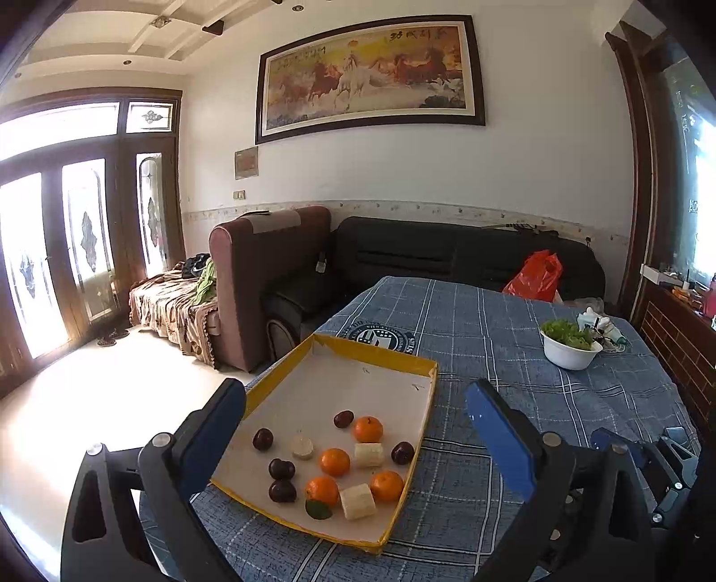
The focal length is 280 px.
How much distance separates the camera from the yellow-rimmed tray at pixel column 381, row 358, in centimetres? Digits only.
46.6
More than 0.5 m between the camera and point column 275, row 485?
No
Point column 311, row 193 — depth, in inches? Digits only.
82.3
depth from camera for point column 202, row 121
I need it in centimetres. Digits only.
220.0
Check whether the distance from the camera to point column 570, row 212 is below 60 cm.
No
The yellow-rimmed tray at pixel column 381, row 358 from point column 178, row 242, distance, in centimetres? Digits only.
328.5
